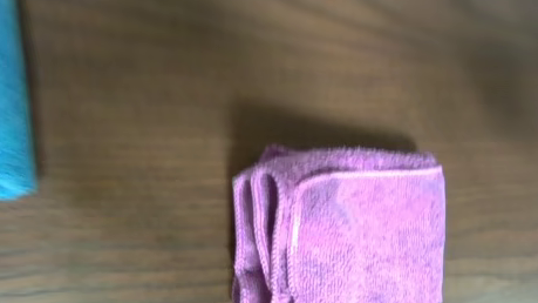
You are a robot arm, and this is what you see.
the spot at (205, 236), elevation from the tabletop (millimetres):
0
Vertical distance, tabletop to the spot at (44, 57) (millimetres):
0
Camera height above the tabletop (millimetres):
222
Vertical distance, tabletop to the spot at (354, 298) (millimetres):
38
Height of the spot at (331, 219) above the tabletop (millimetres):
42
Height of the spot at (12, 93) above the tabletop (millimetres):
22
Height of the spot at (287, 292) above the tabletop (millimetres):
40
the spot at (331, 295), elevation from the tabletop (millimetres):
45
